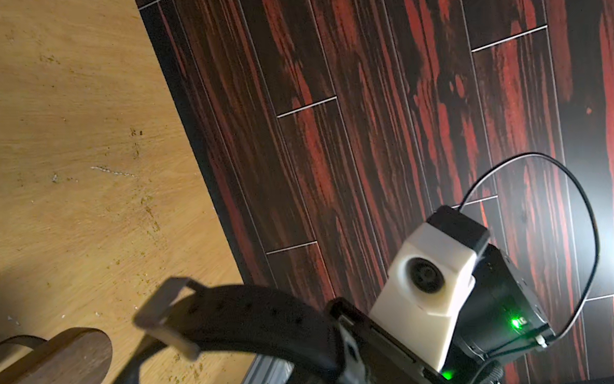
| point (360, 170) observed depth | 617 millimetres |
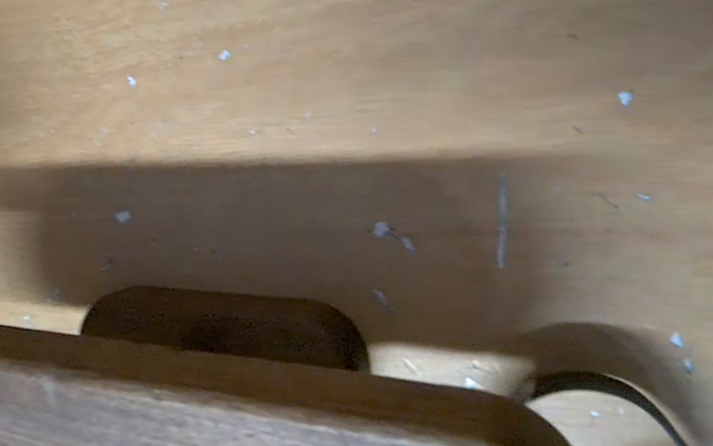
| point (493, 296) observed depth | 215 millimetres |
